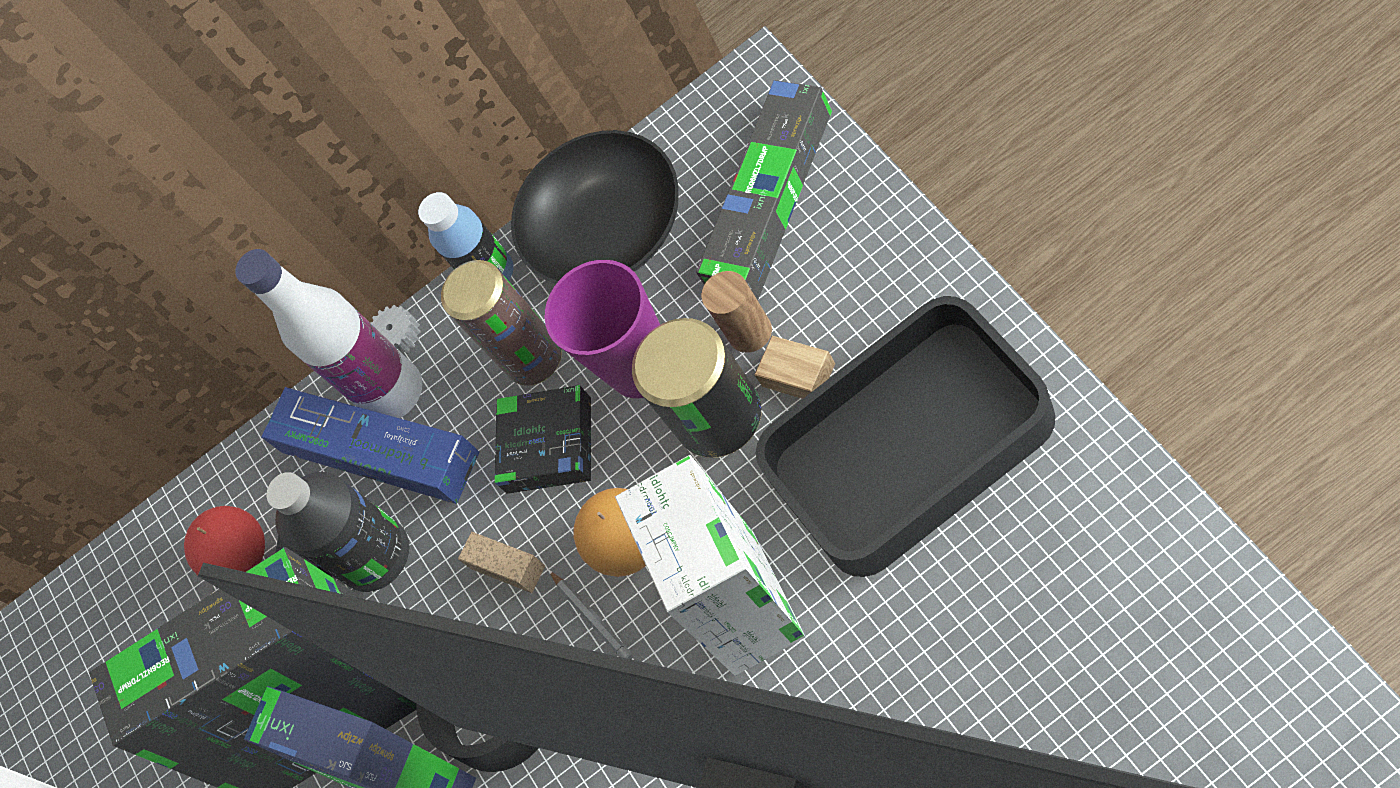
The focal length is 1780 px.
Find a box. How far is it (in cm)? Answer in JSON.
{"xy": [501, 562], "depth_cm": 141.4}
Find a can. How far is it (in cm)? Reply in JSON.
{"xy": [697, 387], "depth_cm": 132.8}
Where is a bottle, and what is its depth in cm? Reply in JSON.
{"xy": [338, 529], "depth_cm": 138.1}
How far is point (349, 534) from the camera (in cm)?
139.2
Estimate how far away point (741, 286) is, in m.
1.398
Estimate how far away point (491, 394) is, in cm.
151.6
